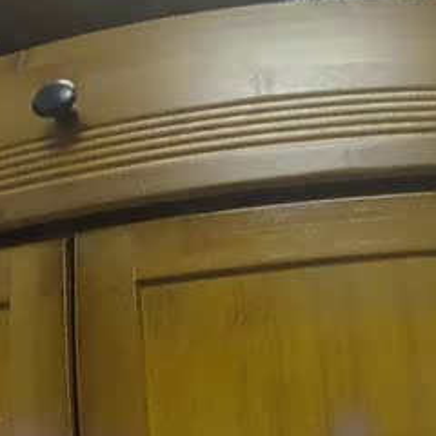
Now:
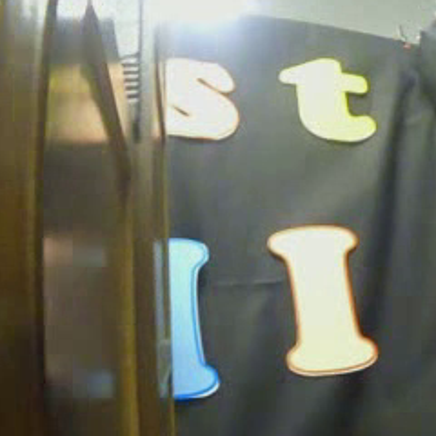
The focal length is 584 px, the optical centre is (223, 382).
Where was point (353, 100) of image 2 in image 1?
out of view
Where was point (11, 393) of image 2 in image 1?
moved
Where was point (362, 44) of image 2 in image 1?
out of view
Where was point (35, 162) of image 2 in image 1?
moved
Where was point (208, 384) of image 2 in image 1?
out of view
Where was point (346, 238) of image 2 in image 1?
out of view
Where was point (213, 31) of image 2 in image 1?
hidden
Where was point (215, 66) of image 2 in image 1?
hidden
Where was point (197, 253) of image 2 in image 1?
out of view
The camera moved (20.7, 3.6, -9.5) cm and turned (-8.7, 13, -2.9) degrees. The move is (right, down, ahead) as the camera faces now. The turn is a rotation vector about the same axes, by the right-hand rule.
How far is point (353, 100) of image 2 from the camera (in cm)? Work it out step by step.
In image 1: out of view, so can't triangulate
Depth by eye ≈ 120.2 cm
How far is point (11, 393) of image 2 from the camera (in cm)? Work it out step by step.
In image 1: it moved, so can't triangulate
Depth by eye ≈ 13.1 cm
